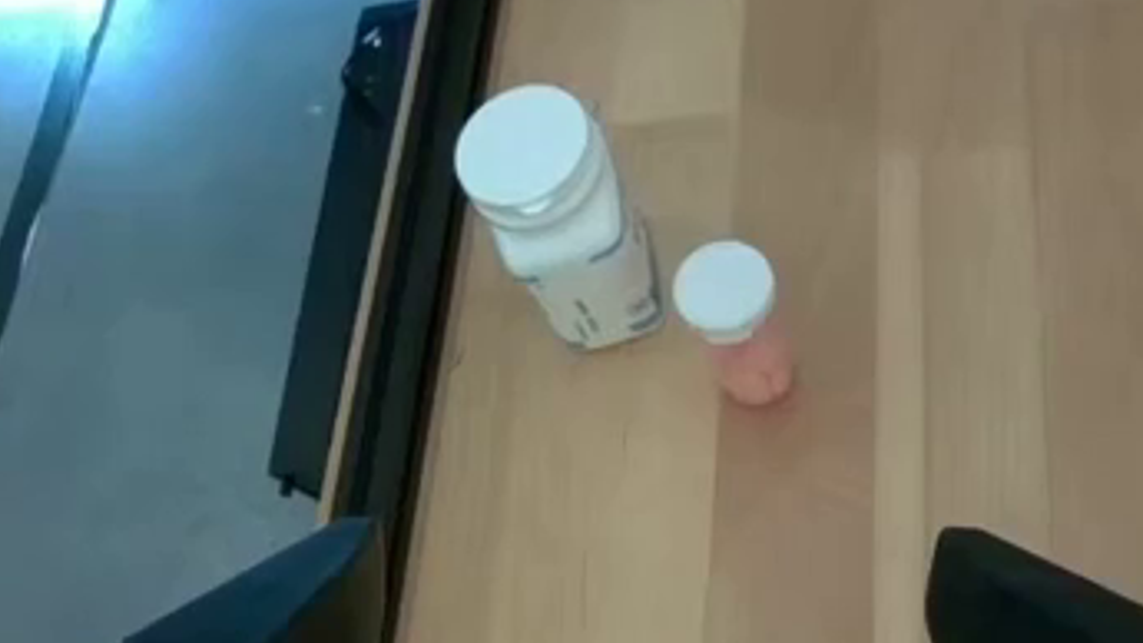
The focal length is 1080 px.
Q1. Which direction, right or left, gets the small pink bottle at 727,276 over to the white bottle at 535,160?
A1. left

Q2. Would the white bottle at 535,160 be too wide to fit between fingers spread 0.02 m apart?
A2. yes

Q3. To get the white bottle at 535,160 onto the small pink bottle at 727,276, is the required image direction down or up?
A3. down

